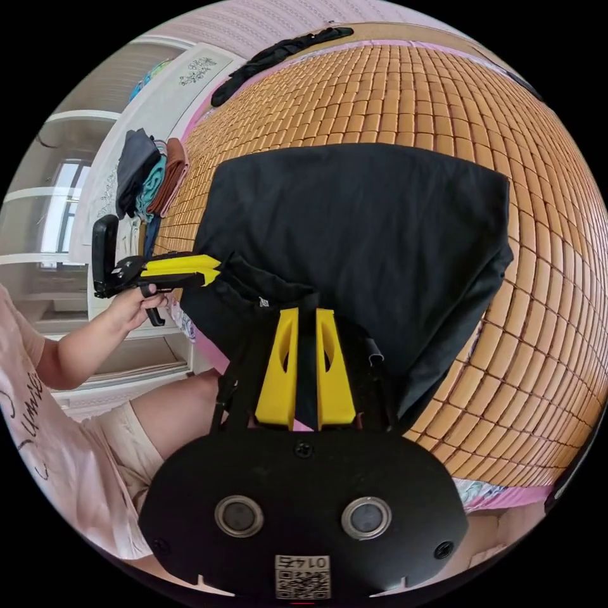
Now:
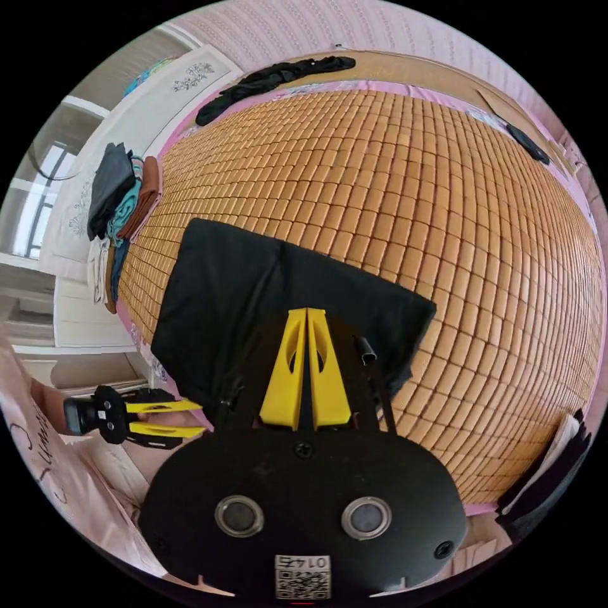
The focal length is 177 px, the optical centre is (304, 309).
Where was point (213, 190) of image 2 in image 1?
[240, 139]
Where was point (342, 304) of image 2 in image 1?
[399, 185]
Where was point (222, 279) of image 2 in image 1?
[255, 199]
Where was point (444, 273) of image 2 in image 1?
[497, 159]
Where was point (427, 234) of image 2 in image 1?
[466, 128]
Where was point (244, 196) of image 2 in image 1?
[273, 131]
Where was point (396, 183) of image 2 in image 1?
[423, 95]
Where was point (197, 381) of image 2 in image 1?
[225, 321]
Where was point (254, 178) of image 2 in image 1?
[282, 116]
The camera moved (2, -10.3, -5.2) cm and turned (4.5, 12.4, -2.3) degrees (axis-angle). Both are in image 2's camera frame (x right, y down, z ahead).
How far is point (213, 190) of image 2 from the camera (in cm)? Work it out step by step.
Match in image 1: (240, 139)
Lens distortion: too large to triangulate
Depth by eye ~ 32.9 cm
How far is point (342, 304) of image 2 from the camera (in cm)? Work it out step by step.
Match in image 1: (399, 185)
Lens distortion: too large to triangulate
Depth by eye ~ 21.5 cm
